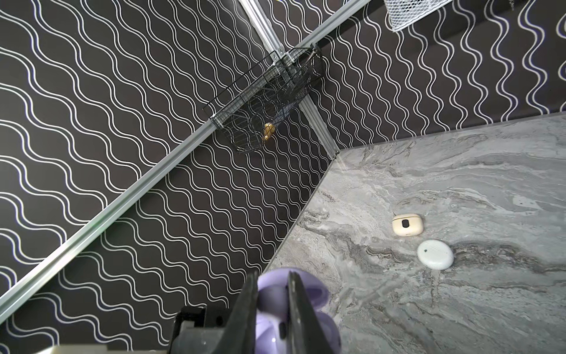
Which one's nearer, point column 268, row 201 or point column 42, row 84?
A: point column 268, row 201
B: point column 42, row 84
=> B
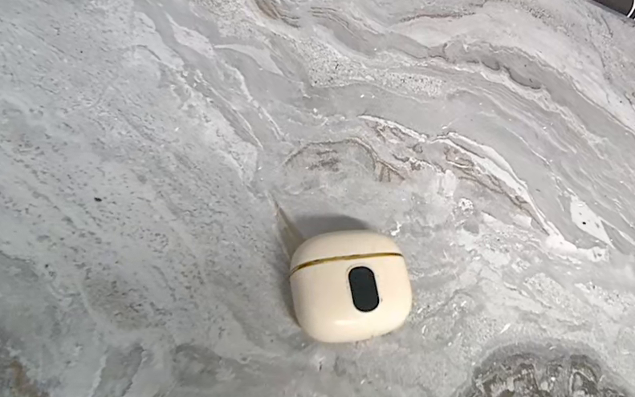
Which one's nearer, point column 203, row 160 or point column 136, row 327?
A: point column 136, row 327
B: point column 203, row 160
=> A
